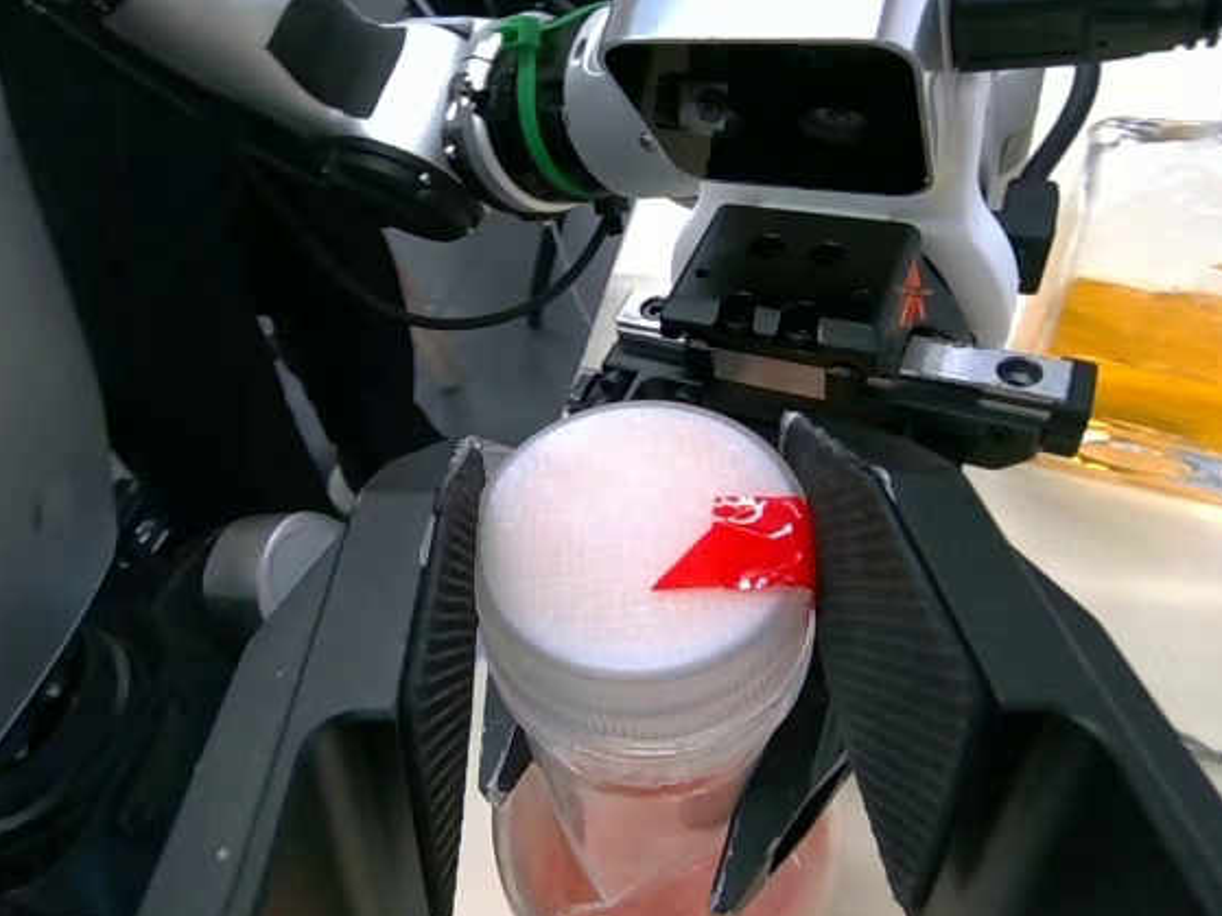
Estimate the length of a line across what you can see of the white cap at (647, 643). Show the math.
Physical span ≈ 4.1 cm
Edges: (626, 404), (660, 778)
Span in pixels = √((660 − 626)² + (778 − 404)²) = 376 px
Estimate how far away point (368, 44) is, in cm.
29.1
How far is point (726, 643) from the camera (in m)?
0.079
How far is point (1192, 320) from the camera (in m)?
0.256
